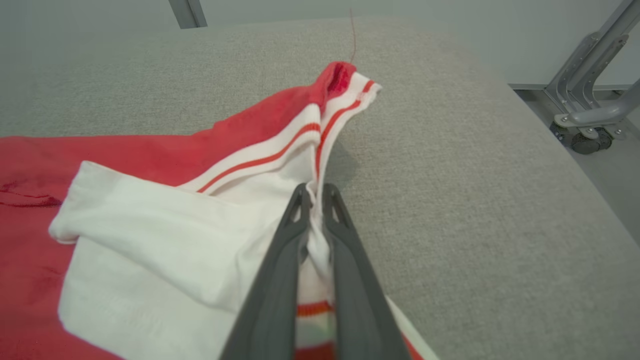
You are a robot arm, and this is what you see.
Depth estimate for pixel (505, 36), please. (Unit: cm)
I'd say 58.2 centimeters.
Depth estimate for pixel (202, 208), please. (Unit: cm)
I'd say 11.5 centimeters.
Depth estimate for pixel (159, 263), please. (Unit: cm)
I'd say 10.2 centimeters.
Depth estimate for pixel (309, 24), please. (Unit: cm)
I'd say 30.0 centimeters.
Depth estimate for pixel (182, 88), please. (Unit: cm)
I'd say 20.9 centimeters.
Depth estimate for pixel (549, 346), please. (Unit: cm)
I'd say 10.9 centimeters.
